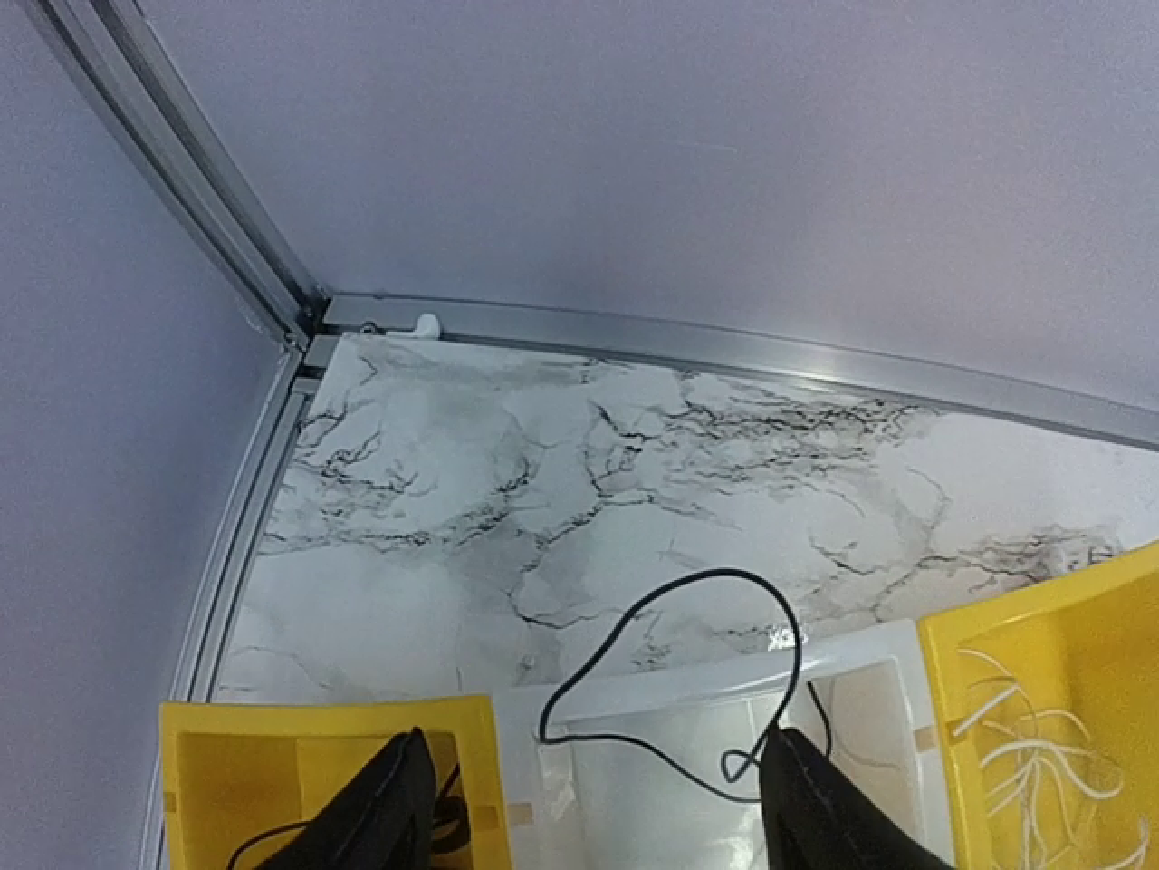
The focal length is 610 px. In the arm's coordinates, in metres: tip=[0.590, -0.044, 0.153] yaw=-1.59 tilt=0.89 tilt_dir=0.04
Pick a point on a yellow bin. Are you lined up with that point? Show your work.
Yellow bin: at (1076, 635)
Spot straight below the gripper: (625, 742)
Error right in the image ≈ 0.197 m
Error up in the image ≈ 0.019 m
Image right, in the arm's axes = (cos(yaw), sin(yaw)) = (cos(-1.59), sin(-1.59)) = (-0.019, -1.000)
Image up, in the arm's axes = (-sin(yaw), cos(yaw)) = (1.000, -0.019)
Move = error right × image right + error up × image up = 0.197 × (-0.019, -1.000) + 0.019 × (1.000, -0.019) = (0.015, -0.197) m
Target = tip + move = (0.590, -0.044) + (0.015, -0.197) = (0.605, -0.241) m
Distance to move = √(0.015² + (-0.197)²) = 0.198 m
Lined up (within 0.02 m)? 0.198 ≥ 0.02, so no
